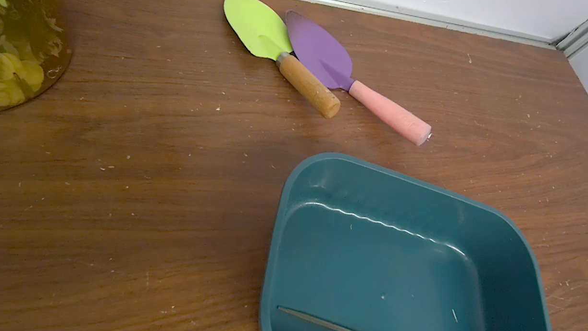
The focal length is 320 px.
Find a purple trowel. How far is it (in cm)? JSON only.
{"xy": [322, 52], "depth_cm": 39.8}
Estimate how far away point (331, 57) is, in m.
0.40
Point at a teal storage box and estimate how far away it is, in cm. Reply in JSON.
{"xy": [395, 259], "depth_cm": 31.7}
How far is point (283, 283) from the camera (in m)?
0.27
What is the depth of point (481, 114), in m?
0.48
